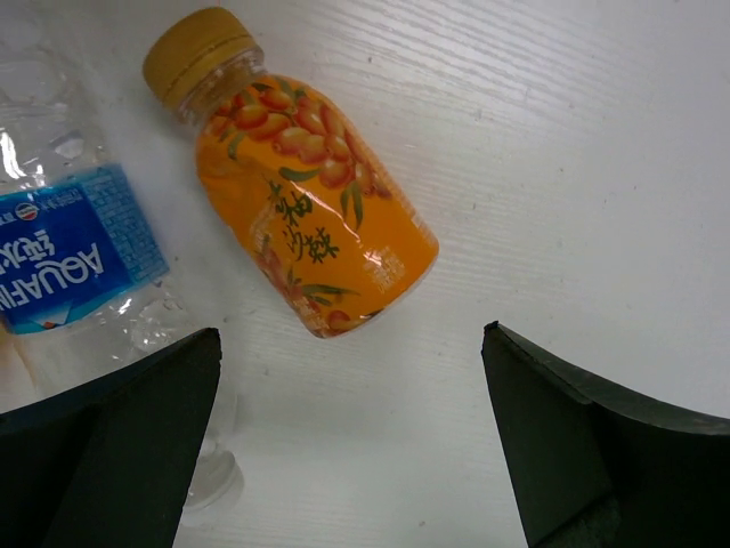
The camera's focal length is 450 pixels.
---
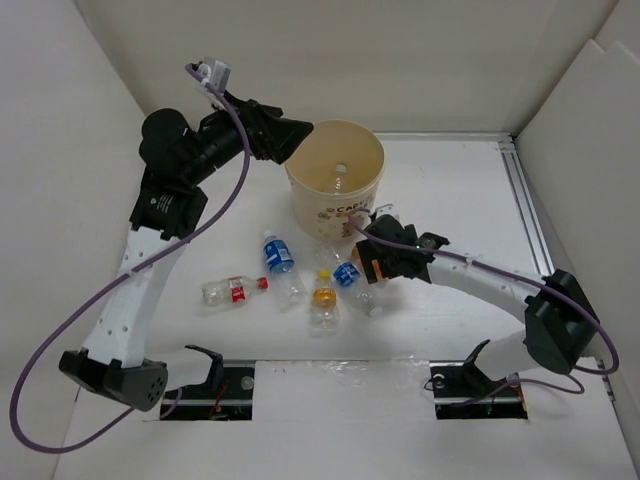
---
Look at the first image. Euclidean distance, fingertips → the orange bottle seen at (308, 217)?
4.1 cm

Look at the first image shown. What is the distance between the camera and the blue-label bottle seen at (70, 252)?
14.2 cm

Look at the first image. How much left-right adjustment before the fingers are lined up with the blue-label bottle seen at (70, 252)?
8.9 cm left

